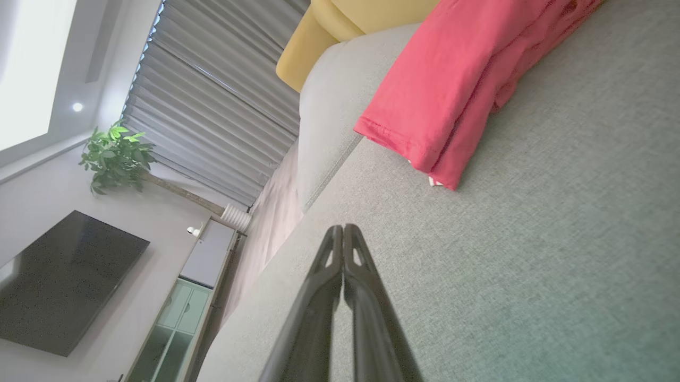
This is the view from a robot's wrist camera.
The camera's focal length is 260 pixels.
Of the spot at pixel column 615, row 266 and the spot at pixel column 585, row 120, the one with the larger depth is the spot at pixel column 585, row 120.
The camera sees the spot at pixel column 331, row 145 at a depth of 64 centimetres.
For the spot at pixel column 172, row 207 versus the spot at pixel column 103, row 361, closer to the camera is the spot at pixel column 103, row 361.
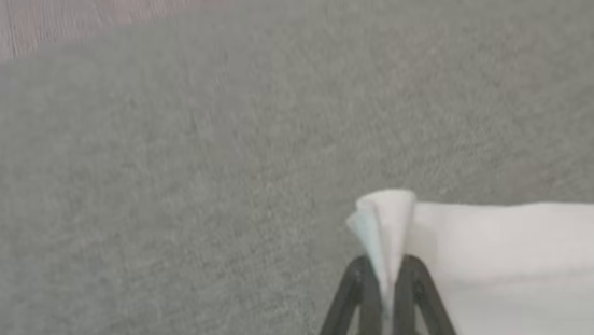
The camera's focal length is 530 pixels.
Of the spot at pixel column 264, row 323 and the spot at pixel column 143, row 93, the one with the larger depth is the spot at pixel column 143, row 93.
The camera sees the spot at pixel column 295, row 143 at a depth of 15 centimetres.
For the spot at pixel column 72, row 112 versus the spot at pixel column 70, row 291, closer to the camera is the spot at pixel column 70, row 291.
